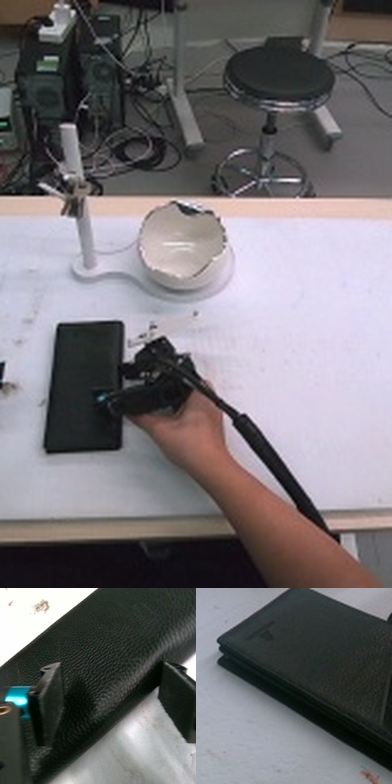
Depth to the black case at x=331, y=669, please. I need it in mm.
The camera is 215 mm from the black case at x=331, y=669.
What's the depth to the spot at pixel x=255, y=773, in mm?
179 mm, roughly.
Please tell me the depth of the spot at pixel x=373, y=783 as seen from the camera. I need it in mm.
Its depth is about 184 mm.
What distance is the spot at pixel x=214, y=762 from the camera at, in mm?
That's 180 mm.
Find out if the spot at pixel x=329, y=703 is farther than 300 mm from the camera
No.
